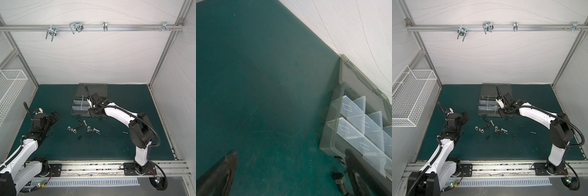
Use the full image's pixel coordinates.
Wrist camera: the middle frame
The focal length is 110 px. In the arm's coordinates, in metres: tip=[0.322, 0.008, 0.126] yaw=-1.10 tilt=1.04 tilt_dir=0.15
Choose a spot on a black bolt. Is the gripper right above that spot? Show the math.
Black bolt: at (339, 181)
Going straight down, the gripper lands at: (256, 158)
Offset right in the image ~ 0.169 m
Offset up in the image ~ -0.042 m
Image right, in the arm's axes = (cos(yaw), sin(yaw)) = (cos(-1.10), sin(-1.10)) = (0.454, -0.891)
Image up, in the arm's axes = (-sin(yaw), cos(yaw)) = (0.891, 0.454)
Move = offset right * image right + offset up * image up = 0.169 * (0.454, -0.891) + (-0.042) * (0.891, 0.454) = (0.039, -0.170) m
New position = tip + move = (0.322, 0.008) + (0.039, -0.170) = (0.361, -0.162) m
Length of the move = sqrt(0.039**2 + (-0.170)**2) = 0.174 m
Lined up (within 0.02 m)? 0.174 >= 0.02, so no
